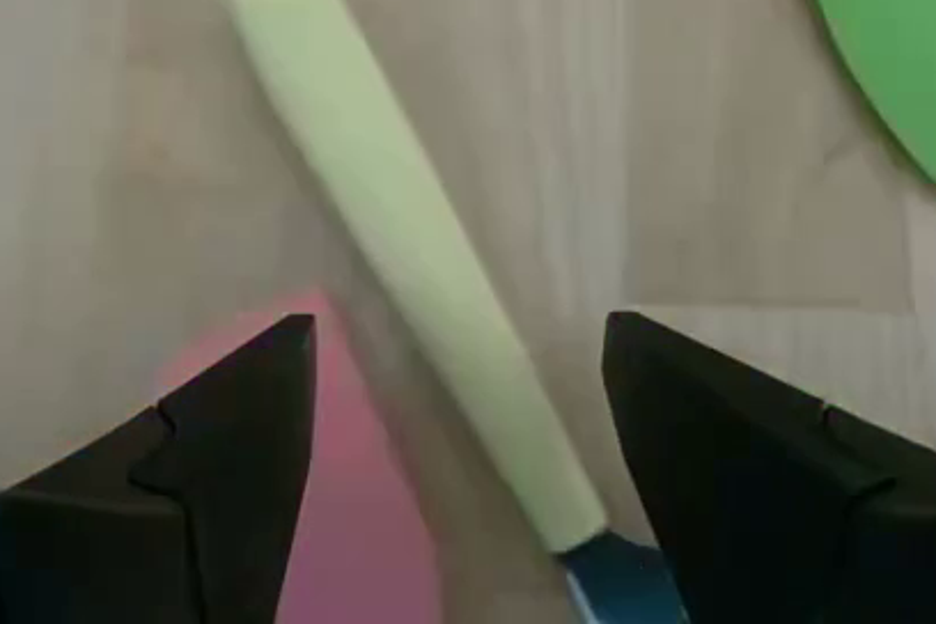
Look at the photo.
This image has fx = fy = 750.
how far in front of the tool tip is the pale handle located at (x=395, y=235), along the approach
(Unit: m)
0.018 metres
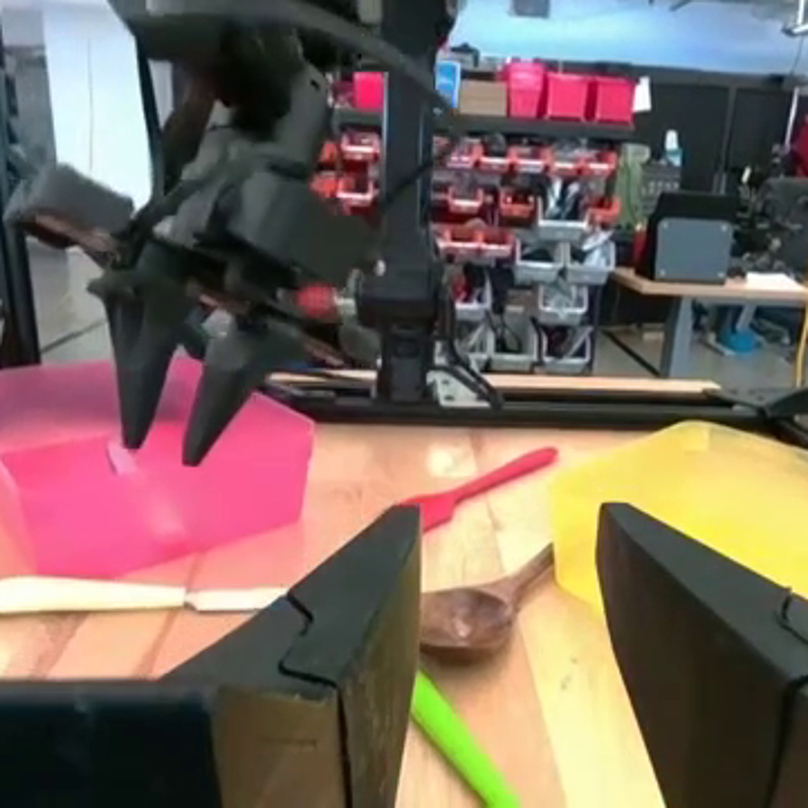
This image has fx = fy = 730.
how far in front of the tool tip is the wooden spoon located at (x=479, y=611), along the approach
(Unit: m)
0.229 metres
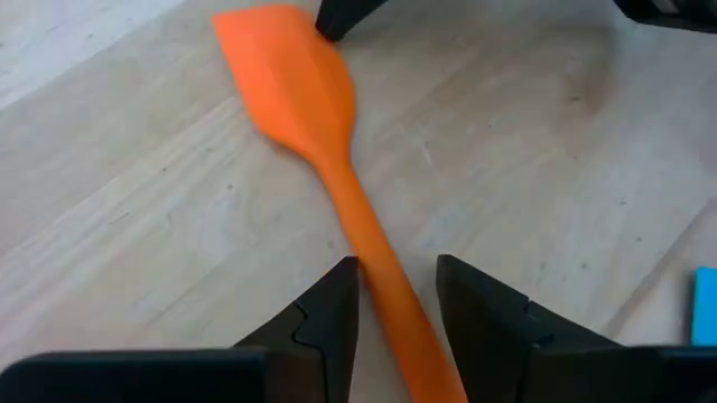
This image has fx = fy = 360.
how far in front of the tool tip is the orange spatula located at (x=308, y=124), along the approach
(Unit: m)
0.025 metres
